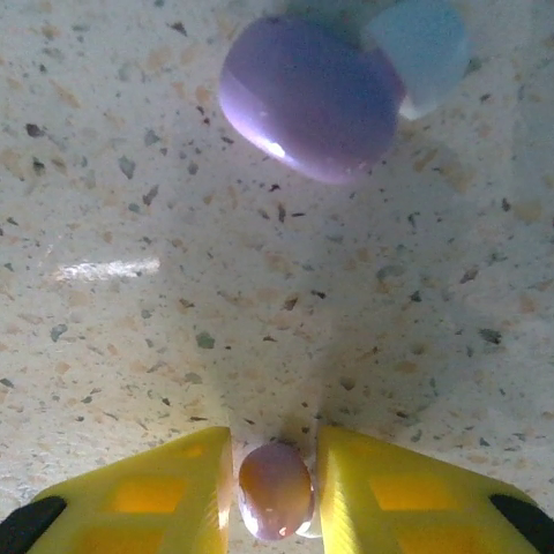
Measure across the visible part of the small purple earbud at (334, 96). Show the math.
Physical size ≈ 2.7 cm
Endpoints: (223, 110), (457, 81)
Apparent size = √((457 - 223)² + (110 - 81)²) = 236 px
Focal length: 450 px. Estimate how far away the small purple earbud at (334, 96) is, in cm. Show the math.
Distance from the camera = focal length · physical size / apparent size = 450 · 2.7 / 236 = 5.1 cm
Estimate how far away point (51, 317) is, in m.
0.084
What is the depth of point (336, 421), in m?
0.091
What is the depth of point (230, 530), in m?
0.116
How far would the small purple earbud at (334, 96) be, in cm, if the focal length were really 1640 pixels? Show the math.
Distance from the camera = focal length · physical size / apparent size = 1640 · 2.7 / 236 = 18.8 cm
